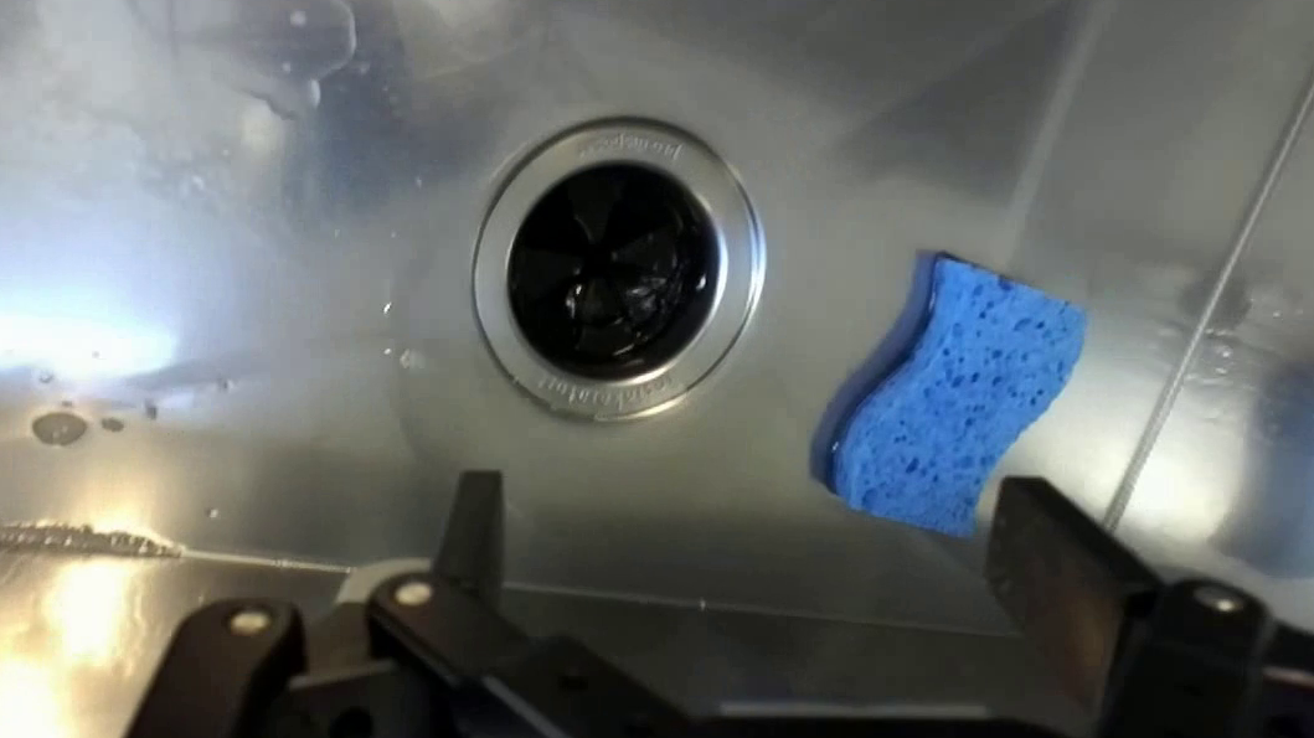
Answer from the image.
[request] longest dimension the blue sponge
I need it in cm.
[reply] roughly 11.4 cm
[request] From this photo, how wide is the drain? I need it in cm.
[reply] roughly 11.8 cm
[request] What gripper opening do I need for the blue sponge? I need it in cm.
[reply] roughly 7.3 cm
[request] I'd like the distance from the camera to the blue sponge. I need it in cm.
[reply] roughly 38.8 cm
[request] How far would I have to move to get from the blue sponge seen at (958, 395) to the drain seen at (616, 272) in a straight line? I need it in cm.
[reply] roughly 15.5 cm
